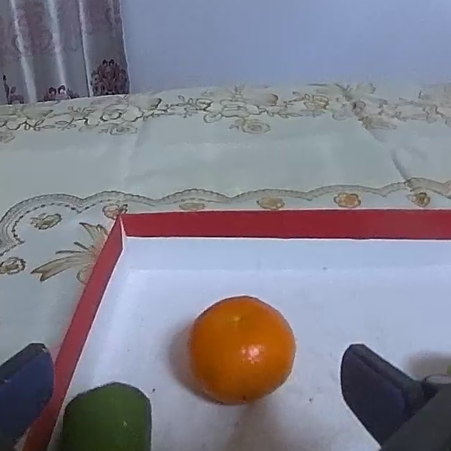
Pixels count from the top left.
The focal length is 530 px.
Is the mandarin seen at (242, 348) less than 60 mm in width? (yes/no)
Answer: yes
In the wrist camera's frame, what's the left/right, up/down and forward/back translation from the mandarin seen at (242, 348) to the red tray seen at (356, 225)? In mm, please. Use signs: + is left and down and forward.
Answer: (-68, -47, 77)
